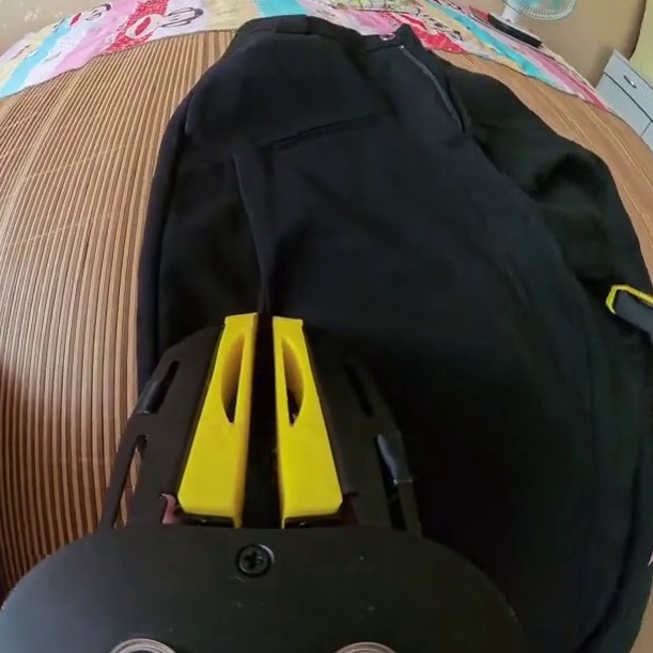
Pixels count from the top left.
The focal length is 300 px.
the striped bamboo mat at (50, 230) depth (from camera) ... 167 mm
